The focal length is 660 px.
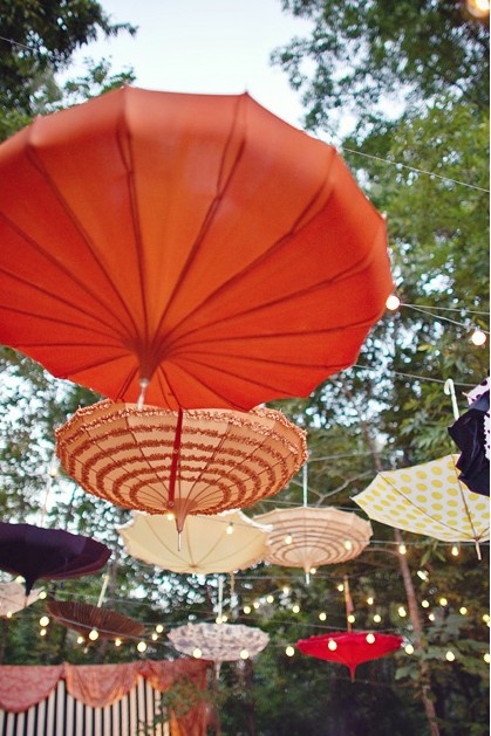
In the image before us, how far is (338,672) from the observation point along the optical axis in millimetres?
10883

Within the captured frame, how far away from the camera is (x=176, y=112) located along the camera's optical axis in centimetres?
160

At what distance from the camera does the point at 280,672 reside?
11.1 metres

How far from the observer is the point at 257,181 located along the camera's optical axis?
1676 millimetres

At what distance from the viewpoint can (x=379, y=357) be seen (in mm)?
9031

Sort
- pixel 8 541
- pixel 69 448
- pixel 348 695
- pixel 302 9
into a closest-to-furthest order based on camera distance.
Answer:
pixel 69 448
pixel 8 541
pixel 302 9
pixel 348 695

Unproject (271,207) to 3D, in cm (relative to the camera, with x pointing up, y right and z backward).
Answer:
(42, 7, -173)

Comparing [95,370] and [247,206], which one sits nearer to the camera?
[247,206]

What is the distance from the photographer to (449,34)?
230 inches

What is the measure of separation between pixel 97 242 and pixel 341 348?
885 millimetres

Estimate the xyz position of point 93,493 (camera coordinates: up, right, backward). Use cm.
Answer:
(-63, -77, -333)

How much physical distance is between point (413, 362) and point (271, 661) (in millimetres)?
6019

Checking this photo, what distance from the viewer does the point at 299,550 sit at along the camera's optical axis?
6496 millimetres

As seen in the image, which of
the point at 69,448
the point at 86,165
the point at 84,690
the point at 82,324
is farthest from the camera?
the point at 84,690

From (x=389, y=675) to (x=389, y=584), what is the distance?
1955mm

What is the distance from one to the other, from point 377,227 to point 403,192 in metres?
5.81

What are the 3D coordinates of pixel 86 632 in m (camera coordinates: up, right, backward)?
(-3.20, -1.92, -7.94)

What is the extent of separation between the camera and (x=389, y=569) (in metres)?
9.55

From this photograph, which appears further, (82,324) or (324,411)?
(324,411)

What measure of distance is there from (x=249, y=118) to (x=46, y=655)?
1113 cm

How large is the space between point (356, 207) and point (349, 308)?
343 millimetres

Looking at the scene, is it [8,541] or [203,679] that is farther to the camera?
[203,679]

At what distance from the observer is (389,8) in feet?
19.3
